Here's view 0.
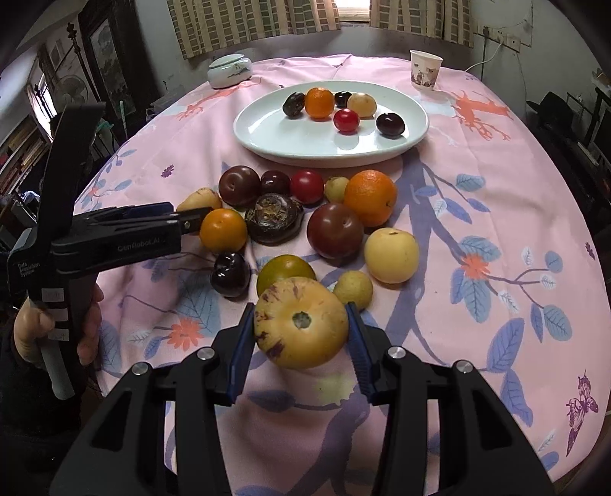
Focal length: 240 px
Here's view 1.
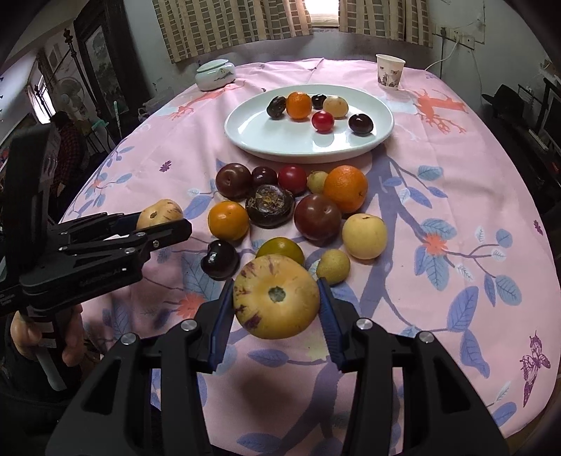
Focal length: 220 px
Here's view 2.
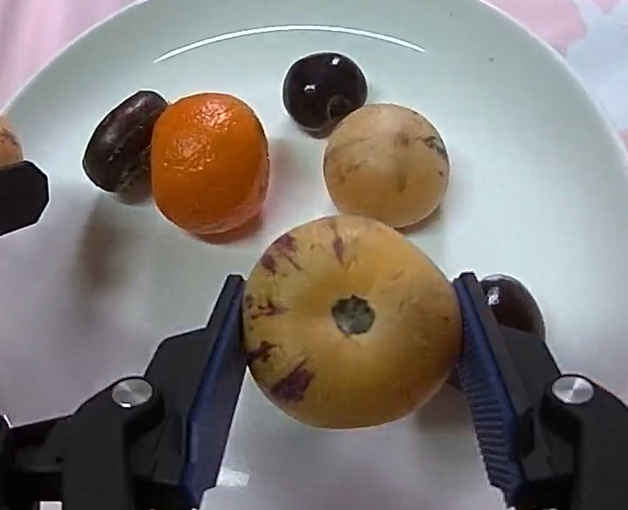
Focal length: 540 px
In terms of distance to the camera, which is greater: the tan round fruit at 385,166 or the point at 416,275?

The tan round fruit at 385,166

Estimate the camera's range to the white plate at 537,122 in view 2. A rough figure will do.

About 18 centimeters

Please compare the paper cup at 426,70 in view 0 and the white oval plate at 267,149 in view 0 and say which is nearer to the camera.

The white oval plate

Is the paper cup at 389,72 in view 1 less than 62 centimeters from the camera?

Yes

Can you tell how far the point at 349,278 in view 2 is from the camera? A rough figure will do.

About 11 centimeters

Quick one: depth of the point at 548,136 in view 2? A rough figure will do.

About 17 centimeters

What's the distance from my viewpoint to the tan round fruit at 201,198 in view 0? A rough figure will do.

About 19 centimeters

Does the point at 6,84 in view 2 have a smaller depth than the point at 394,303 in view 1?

No

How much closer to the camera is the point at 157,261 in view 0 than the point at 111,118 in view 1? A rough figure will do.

105 centimeters

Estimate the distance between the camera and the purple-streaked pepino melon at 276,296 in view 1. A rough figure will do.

About 10 centimeters

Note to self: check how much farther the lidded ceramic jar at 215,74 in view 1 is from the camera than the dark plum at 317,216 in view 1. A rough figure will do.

About 35 centimeters

